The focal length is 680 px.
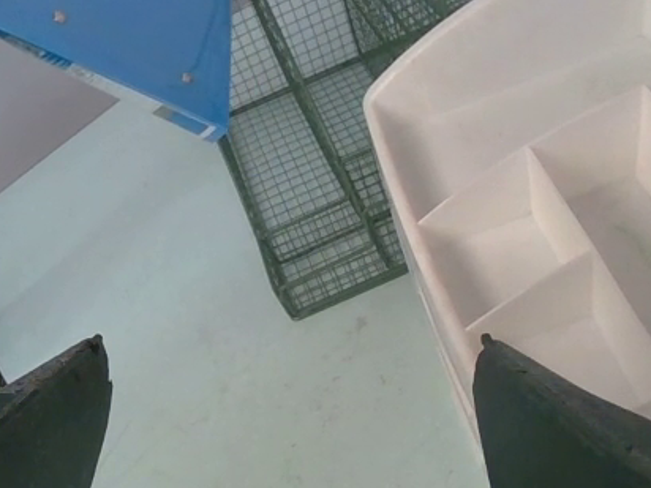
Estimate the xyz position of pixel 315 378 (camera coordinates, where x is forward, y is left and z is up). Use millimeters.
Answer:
(544, 9, -108)

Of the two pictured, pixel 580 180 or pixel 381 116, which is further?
pixel 381 116

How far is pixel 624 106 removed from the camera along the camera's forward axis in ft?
0.960

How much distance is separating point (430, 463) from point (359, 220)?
0.768 ft

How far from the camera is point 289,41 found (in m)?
0.831

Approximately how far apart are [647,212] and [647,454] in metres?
0.248

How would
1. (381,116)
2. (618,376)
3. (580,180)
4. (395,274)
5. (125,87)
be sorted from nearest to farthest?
(618,376) < (580,180) < (381,116) < (125,87) < (395,274)

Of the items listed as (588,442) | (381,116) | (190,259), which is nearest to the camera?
(588,442)

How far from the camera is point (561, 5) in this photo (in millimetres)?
360

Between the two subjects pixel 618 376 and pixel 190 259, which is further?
pixel 190 259

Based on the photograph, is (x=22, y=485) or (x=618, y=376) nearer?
(x=22, y=485)

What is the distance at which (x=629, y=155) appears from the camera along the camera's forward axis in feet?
1.022

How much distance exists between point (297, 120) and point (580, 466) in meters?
0.676

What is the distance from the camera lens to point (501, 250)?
31.9 centimetres

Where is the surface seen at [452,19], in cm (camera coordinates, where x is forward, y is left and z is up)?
(35.7, -6.5, 11.5)

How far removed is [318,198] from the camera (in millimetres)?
665

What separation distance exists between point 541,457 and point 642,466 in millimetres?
27

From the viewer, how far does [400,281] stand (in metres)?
0.580

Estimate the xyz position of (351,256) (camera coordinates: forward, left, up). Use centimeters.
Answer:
(60.6, -2.2, -1.2)

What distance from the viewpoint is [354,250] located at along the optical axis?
613 millimetres

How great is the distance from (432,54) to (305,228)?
0.998 feet

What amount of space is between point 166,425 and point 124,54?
30.1cm

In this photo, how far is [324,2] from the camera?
2.832ft
